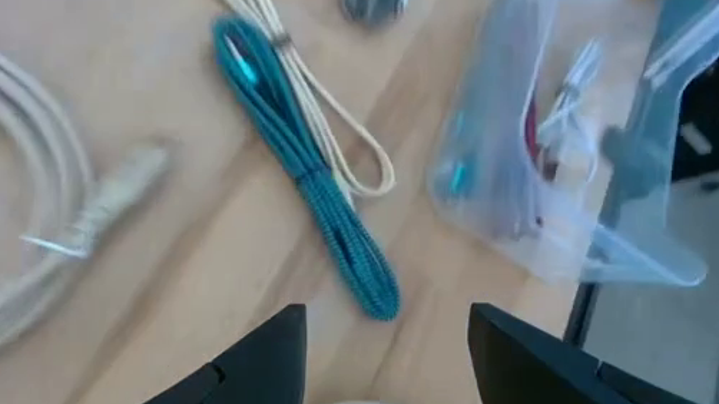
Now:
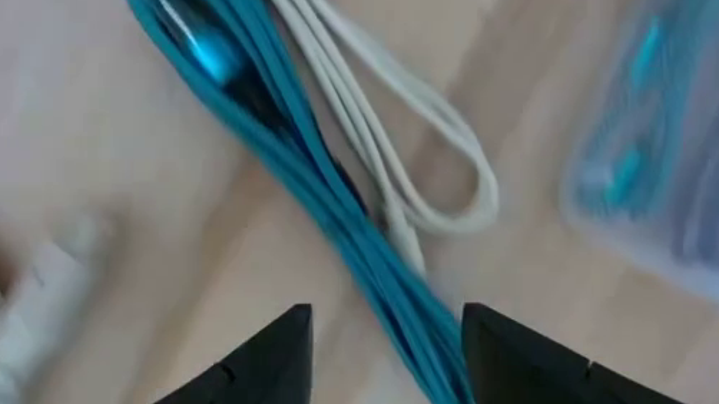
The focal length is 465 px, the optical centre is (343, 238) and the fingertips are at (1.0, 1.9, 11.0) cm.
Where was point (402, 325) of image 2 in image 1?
[348, 245]
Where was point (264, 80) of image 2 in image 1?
[272, 91]
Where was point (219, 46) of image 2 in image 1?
[252, 68]
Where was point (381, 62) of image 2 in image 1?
[331, 99]
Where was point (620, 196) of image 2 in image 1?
[458, 185]
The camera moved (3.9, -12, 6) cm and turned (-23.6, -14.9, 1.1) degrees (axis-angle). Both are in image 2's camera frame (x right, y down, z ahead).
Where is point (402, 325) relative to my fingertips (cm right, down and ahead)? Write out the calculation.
In image 1: (348, 245)
Lens distortion: small
Without the rotation = (348, 245) rotated by (23.6, 14.9, -1.1) degrees = (478, 37)
Shift in y = 37 − 325 = -288 px
Pixels from centre = 37 − 238 = -201 px
Depth = (focal length × move down − pixels from centre × move ahead) ÷ shift = (465 × (-12) − (-201) × 6) ÷ (-288) = (-5580 − (-1206)) ÷ (-288) = -4374 ÷ (-288) = 15.2 cm
Right of the camera = (x − centre x) × depth ÷ focal length = (402 − 343) × 15.2 ÷ 465 = 1.9 cm
Down from the camera = (y − centre y) × depth ÷ focal length = (325 − 238) × 15.2 ÷ 465 = 2.8 cm
Offset = (right, down, depth) − fingertips = (1.9, 2.8, 15.2) − (1.0, 1.9, 11.0) = (0.9, 0.9, 4.2) cm
Would the fingertips close on that exact spot? no
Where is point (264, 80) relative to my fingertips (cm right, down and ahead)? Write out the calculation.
In image 1: (272, 91)
Lens distortion: small
Without the rotation = (272, 91) rotated by (23.6, 14.9, -1.1) degrees = (387, -166)
Shift in y = -166 − 80 = -246 px
Pixels from centre = -166 − 238 = -404 px
Depth = (focal length × move down − pixels from centre × move ahead) ÷ shift = (465 × (-12) − (-404) × 6) ÷ (-246) = (-5580 − (-2424)) ÷ (-246) = -3156 ÷ (-246) = 12.8 cm
Right of the camera = (x − centre x) × depth ÷ focal length = (264 − 343) × 12.8 ÷ 465 = -2.2 cm
Down from the camera = (y − centre y) × depth ÷ focal length = (80 − 238) × 12.8 ÷ 465 = -4.3 cm
Offset = (right, down, depth) − fingertips = (-2.2, -4.3, 12.8) − (1.0, 1.9, 11.0) = (-3.2, -6.2, 1.8) cm
Would the fingertips close on that exact spot? no
